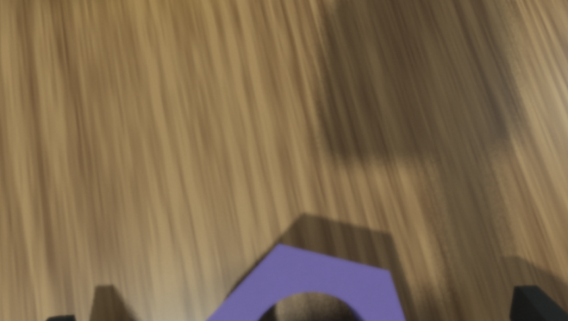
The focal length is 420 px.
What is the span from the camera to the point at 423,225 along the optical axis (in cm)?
10.4

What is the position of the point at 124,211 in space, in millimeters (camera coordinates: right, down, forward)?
(-38, 12, 106)

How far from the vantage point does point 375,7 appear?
0.386 ft

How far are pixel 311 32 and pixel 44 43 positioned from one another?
0.07m

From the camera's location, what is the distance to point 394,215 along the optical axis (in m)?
0.10

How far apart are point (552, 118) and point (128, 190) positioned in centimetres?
11.3

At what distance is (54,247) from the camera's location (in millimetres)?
104

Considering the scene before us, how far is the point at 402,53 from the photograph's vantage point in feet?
0.38

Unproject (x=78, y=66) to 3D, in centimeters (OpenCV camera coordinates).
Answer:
(-5.3, -2.5, 11.4)

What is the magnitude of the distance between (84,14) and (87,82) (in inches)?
0.79

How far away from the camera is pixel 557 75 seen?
11.3 cm

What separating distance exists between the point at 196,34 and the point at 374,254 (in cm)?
7.4

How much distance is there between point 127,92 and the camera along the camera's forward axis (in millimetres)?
112

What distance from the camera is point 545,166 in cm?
10.7
